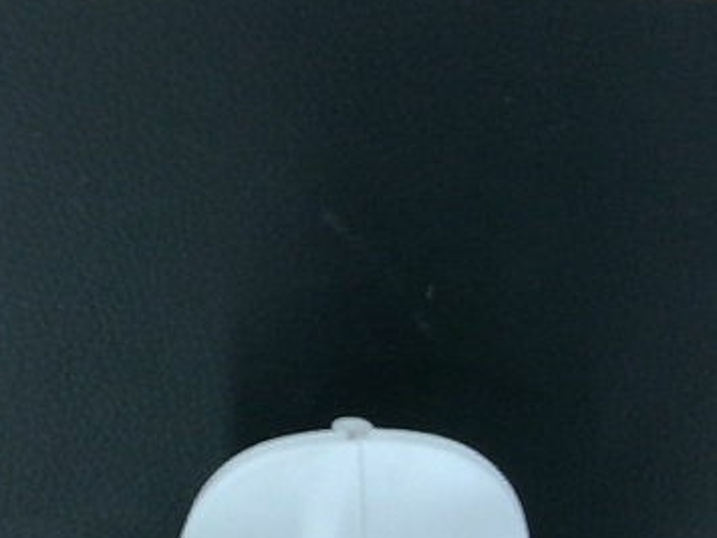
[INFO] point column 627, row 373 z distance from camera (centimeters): 17
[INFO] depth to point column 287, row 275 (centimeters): 16
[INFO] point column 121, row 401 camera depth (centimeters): 16
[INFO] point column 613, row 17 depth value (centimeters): 16
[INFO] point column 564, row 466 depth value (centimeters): 17
